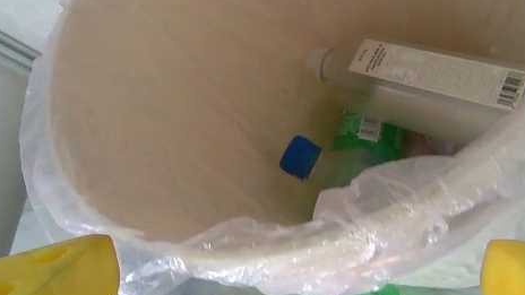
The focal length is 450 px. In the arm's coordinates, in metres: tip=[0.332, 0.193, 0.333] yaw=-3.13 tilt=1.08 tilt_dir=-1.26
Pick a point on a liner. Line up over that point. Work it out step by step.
Liner: pixel (444, 176)
Spot straight below the gripper: (356, 282)
Offset right in the image ~ 0.028 m
Offset up in the image ~ 0.020 m
Image right, in the arm's axes = (cos(yaw), sin(yaw)) = (cos(-3.13), sin(-3.13)) = (-1.000, -0.012)
Image up, in the arm's axes = (-sin(yaw), cos(yaw)) = (0.012, -1.000)
Move = offset right * image right + offset up * image up = 0.028 * (-1.000, -0.012) + 0.020 * (0.012, -1.000) = (-0.028, -0.020) m
Goal = tip + move = (0.332, 0.193) + (-0.028, -0.020) = (0.304, 0.173) m
Length of the move = sqrt((-0.028)**2 + (-0.020)**2) = 0.034 m
Lined up before moving (within 0.02 m)? 0.034 >= 0.02, so no
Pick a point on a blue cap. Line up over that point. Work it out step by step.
Blue cap: pixel (300, 156)
Spot straight below the gripper: (356, 282)
Offset right in the image ~ -0.124 m
Offset up in the image ~ 0.137 m
Image right, in the arm's axes = (cos(yaw), sin(yaw)) = (cos(-3.13), sin(-3.13)) = (-1.000, -0.012)
Image up, in the arm's axes = (-sin(yaw), cos(yaw)) = (0.012, -1.000)
Move = offset right * image right + offset up * image up = -0.124 * (-1.000, -0.012) + 0.137 * (0.012, -1.000) = (0.126, -0.136) m
Goal = tip + move = (0.332, 0.193) + (0.126, -0.136) = (0.458, 0.057) m
Length of the move = sqrt(0.126**2 + (-0.136)**2) = 0.185 m
Lined up before moving (within 0.02 m)? 0.185 >= 0.02, so no
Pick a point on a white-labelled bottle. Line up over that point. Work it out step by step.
White-labelled bottle: pixel (422, 80)
Spot straight below the gripper: (356, 282)
Offset right in the image ~ -0.007 m, ignoring height (the point only appears right of the landing spot because of the viewpoint)
Offset up in the image ~ 0.159 m
Image right, in the arm's axes = (cos(yaw), sin(yaw)) = (cos(-3.13), sin(-3.13)) = (-1.000, -0.012)
Image up, in the arm's axes = (-sin(yaw), cos(yaw)) = (0.012, -1.000)
Move = offset right * image right + offset up * image up = -0.007 * (-1.000, -0.012) + 0.159 * (0.012, -1.000) = (0.009, -0.159) m
Goal = tip + move = (0.332, 0.193) + (0.009, -0.159) = (0.341, 0.034) m
Length of the move = sqrt(0.009**2 + (-0.159)**2) = 0.159 m
Lined up before moving (within 0.02 m)? 0.159 >= 0.02, so no
